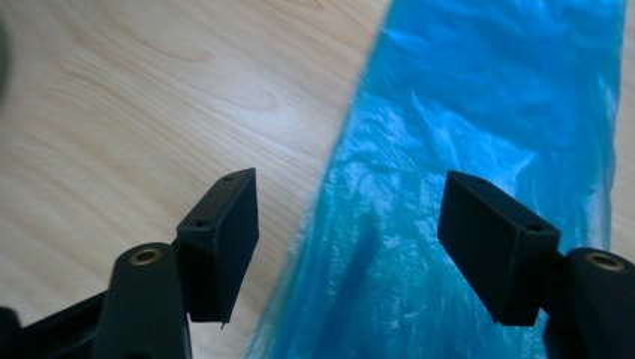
[request] Depth reading at the crinkly bag located at <479, 96>? Tell me briefly.
[reply] Roughly 15.8 cm.
[request] I need the depth offset of point <107, 156> relative to point <235, 189>, please. Answer in a sentence.
[reply] It's 5.3 cm deeper.
[request] Let me know the depth of point <312, 238>. Tell me briefly.
[reply] Estimated at 13.2 cm.
[request] Which object, point <503, 222> or point <343, 151>, has more distance to the camera? Tell me briefly.
[reply] Looks like point <343, 151>.
[request] What depth does the camera see point <250, 331> at? Answer in a sentence.
[reply] The depth is 11.9 cm.
[request] What's the distance from my viewpoint to point <548, 53>? Answer in a sentence.
[reply] Point <548, 53> sits about 17.0 cm away.
[request] If you stretched a string from point <548, 53> straight to point <107, 156>, how long would it be? Tell me briefly.
[reply] 22.2 cm
